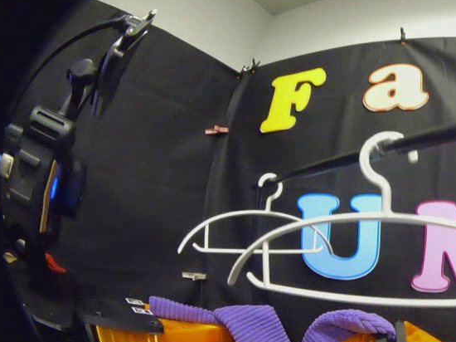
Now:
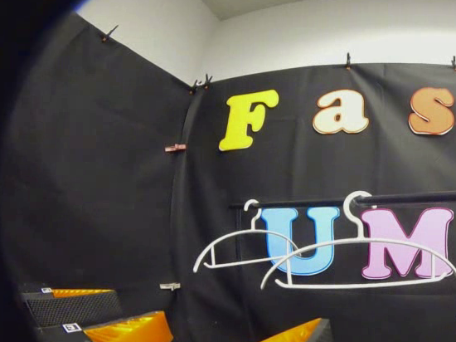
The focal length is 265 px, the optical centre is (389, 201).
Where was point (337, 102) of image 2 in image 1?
[391, 77]
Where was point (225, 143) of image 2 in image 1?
[267, 124]
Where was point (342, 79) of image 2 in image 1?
[396, 54]
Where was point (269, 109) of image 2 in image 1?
[315, 87]
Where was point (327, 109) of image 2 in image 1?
[380, 84]
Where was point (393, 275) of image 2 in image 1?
[451, 288]
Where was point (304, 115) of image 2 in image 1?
[354, 92]
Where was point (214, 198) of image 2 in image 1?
[250, 182]
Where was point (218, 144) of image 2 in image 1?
[260, 126]
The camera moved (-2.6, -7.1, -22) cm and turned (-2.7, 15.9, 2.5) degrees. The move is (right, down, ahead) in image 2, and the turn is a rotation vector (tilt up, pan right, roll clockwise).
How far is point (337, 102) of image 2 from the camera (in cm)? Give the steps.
Match in image 1: (391, 77)
Lens distortion: too large to triangulate
Estimated depth ≈ 101.7 cm
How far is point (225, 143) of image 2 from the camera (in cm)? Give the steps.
Match in image 1: (267, 124)
Lens distortion: too large to triangulate
Estimated depth ≈ 97.6 cm
